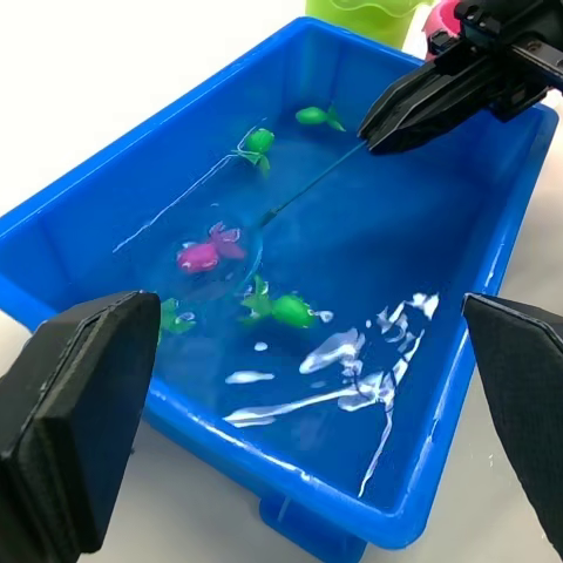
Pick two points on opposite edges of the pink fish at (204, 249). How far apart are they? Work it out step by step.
Actual size ≈ 3.8 cm
Endpoints: (177, 260), (240, 237)
Apparent size = √((240 - 177)² + (260 - 237)²) = 67 px
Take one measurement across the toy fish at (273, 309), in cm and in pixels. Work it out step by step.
Actual size ≈ 3.9 cm
Endpoints: (246, 295), (309, 327)
Apparent size = √((309 - 246)² + (327 - 295)²) = 71 px
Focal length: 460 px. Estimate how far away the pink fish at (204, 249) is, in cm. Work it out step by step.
Depth = focal length · actual size / apparent size = 460 · 3.8 / 67 = 26.1 cm
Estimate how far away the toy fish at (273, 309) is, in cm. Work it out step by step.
Depth = focal length · actual size / apparent size = 460 · 3.9 / 71 = 25.3 cm
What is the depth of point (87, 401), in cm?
6.2
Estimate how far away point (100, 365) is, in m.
0.067
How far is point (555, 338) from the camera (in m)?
0.071
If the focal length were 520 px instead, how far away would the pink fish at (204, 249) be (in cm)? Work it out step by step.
Depth = focal length · actual size / apparent size = 520 · 3.8 / 67 = 29.5 cm
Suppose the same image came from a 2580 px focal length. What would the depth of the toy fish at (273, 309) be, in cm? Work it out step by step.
Depth = focal length · actual size / apparent size = 2580 · 3.9 / 71 = 141.7 cm
